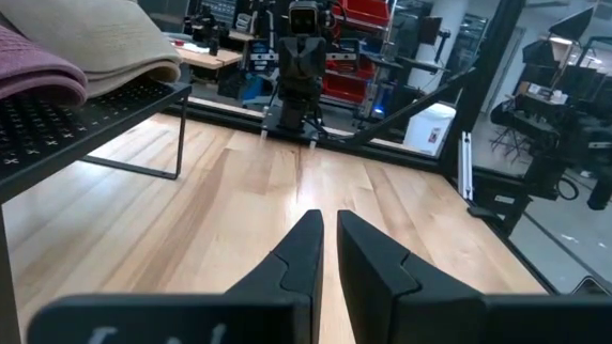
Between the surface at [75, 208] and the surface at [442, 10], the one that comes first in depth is the surface at [75, 208].
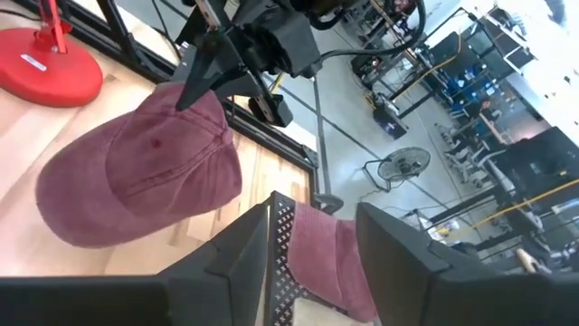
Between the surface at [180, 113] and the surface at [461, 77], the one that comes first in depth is the surface at [180, 113].
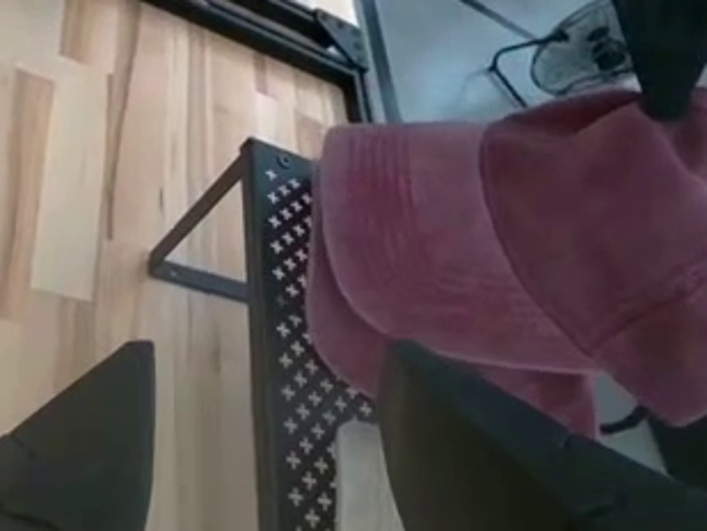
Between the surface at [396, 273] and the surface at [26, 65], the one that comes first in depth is the surface at [396, 273].
